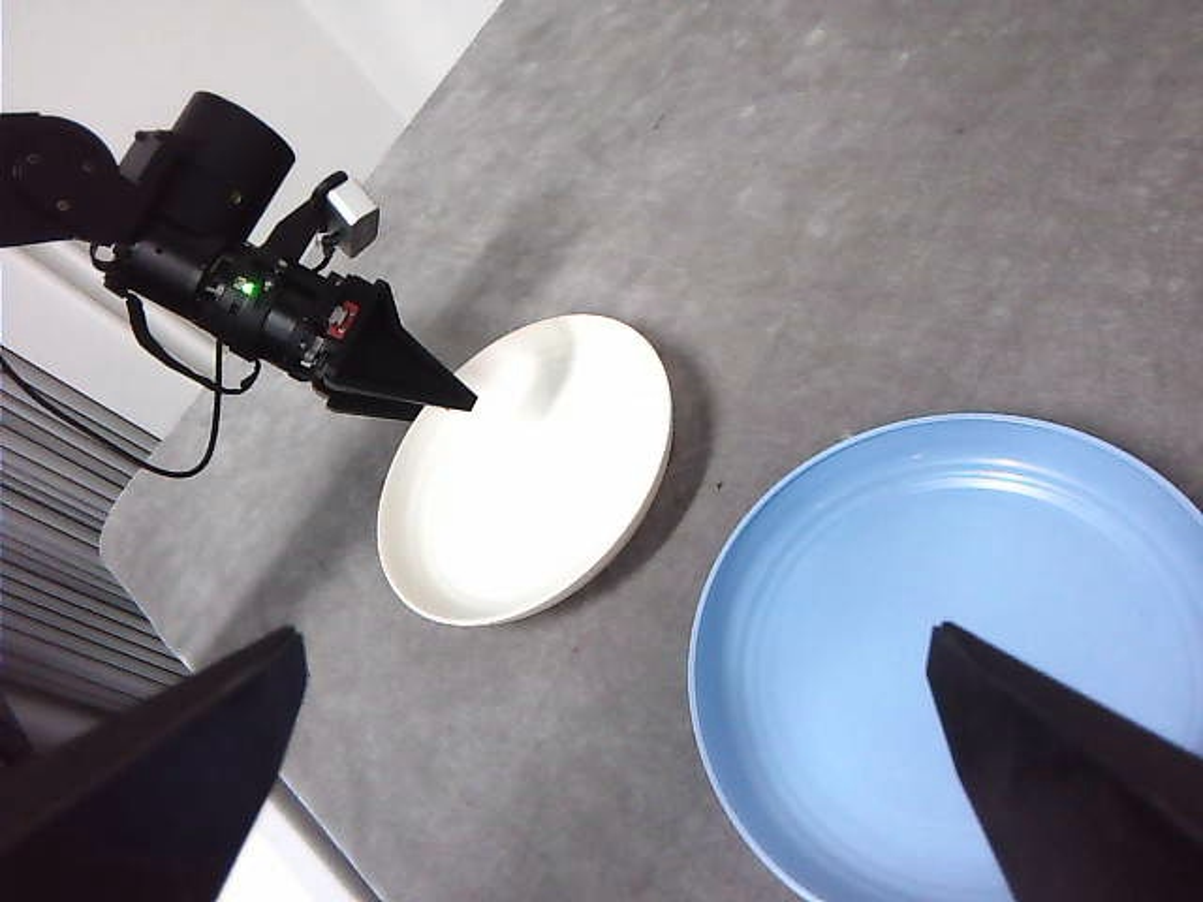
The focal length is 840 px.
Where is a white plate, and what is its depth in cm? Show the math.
Position in the image: (515, 497)
Edges: (411, 608), (643, 339)
Apparent size = √((643 − 411)² + (608 − 339)²) = 355 px
Physical size ≈ 19.3 cm
Distance from the camera = focal length × physical size / apparent size = 840 × 19.3 / 355 = 45.7 cm
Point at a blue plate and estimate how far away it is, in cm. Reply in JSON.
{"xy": [1012, 527], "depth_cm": 33.9}
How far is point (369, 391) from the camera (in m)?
0.44
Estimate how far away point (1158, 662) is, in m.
0.29
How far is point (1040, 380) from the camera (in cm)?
37.0
